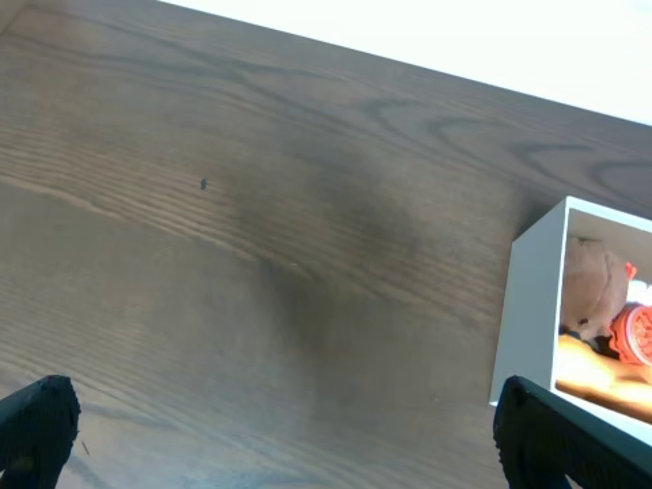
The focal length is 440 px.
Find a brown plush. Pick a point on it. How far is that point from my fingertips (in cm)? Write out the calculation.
Where the fingertips would meet: pixel (274, 401), depth ≈ 9.5 cm
Brown plush: pixel (594, 273), depth ≈ 38.8 cm
Ahead = object depth − fingertip depth = 38.8 − 9.5 = 29.3 cm
Right of the fingertips ≈ 28.1 cm
Down from the fingertips ≈ -0.8 cm
Distance = √(ahead² + right² + down²) = √(29.3² + 28.1² + (-0.8)²) = 40.6 cm
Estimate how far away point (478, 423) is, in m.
0.42
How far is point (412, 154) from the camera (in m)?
0.55
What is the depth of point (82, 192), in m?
0.51
